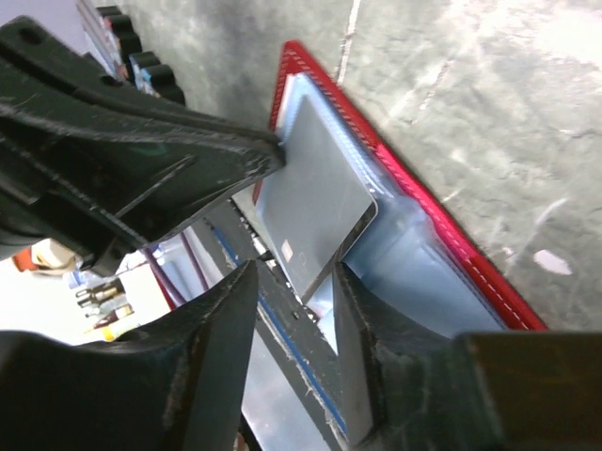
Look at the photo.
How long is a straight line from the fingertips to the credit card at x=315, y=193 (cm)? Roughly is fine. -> 3 centimeters in a straight line.
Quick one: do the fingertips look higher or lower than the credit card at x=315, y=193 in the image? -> In the image, the fingertips appear lower than the credit card at x=315, y=193.
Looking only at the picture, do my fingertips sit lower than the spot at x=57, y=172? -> Yes.
